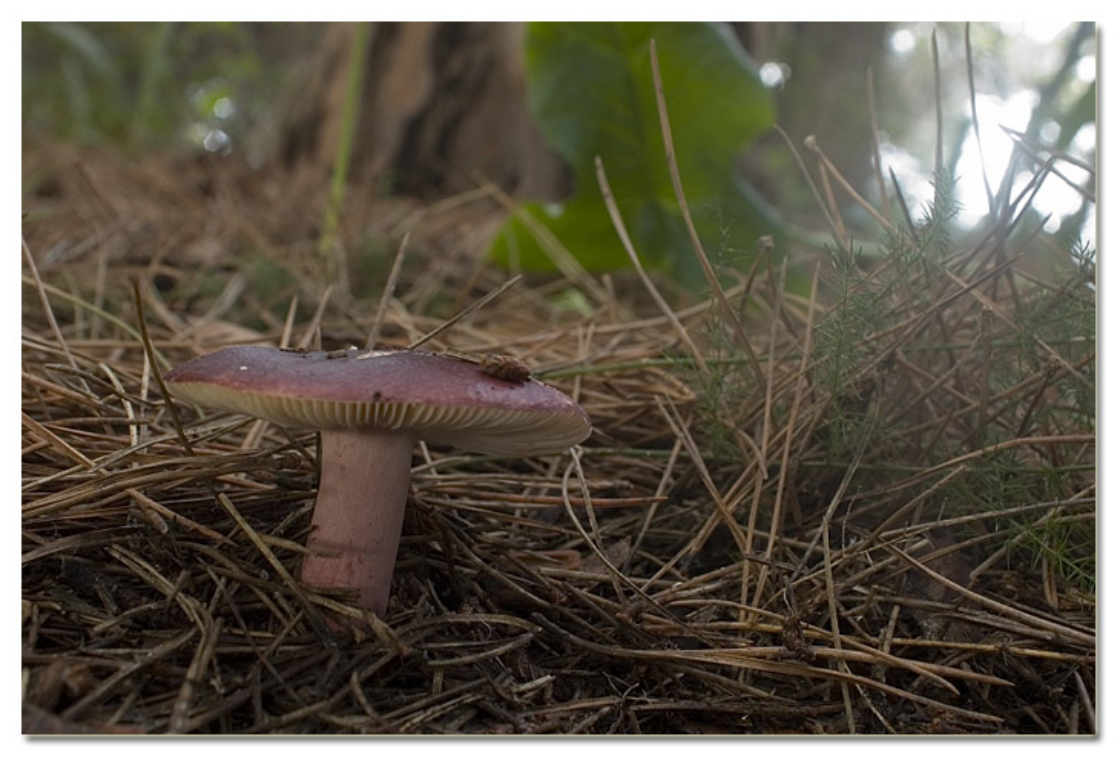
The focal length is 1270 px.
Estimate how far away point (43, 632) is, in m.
0.258
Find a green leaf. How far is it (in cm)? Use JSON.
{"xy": [632, 144], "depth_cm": 44.9}
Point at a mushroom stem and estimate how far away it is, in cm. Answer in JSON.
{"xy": [359, 512], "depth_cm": 27.1}
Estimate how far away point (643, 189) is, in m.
0.454
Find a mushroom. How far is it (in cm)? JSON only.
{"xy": [376, 436], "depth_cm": 27.0}
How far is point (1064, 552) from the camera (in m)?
0.292
